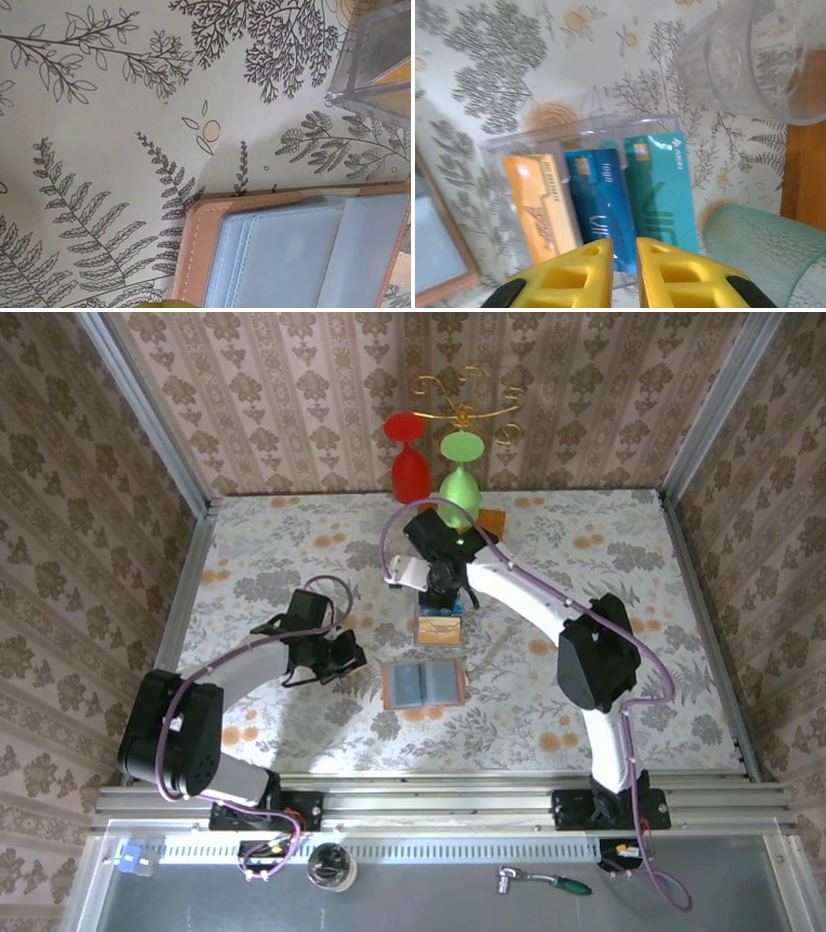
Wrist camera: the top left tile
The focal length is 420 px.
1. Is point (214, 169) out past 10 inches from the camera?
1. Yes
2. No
2. No
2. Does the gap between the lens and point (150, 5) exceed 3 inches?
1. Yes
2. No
1. Yes
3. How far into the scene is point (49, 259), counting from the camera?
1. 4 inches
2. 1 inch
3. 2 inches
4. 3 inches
1. 4 inches
